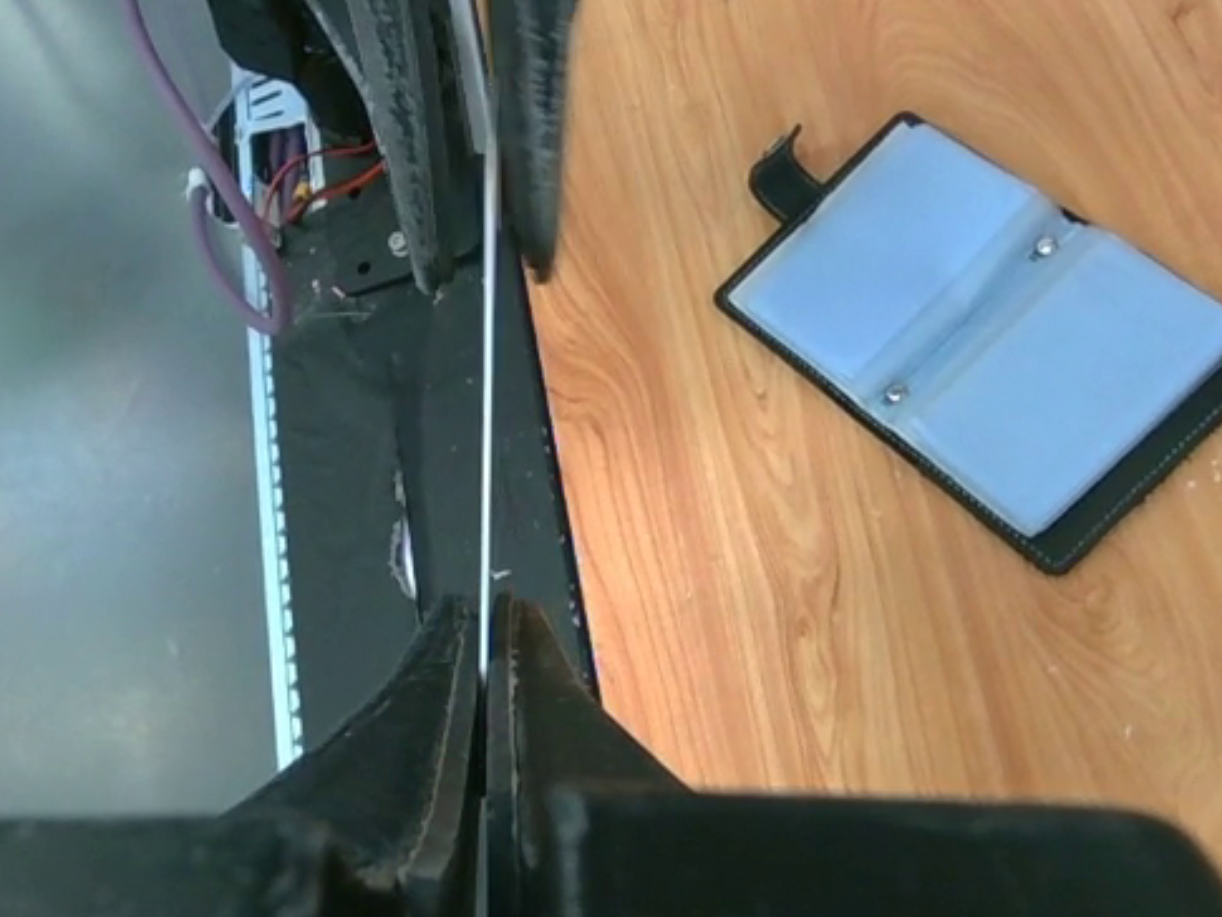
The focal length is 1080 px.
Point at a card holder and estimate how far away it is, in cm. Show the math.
Position in the image: (1039, 364)
Endpoints: (776, 144), (1174, 466)
Size in the image = sqrt((1174 - 776)**2 + (466 - 144)**2) = 512 px
Real size ~ 17.9 cm
Distance from the camera = focal length * real size / size in the image = 1080 * 17.9 / 512 = 37.8 cm
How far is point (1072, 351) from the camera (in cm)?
35.5
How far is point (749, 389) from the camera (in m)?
0.402
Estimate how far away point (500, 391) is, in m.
0.439
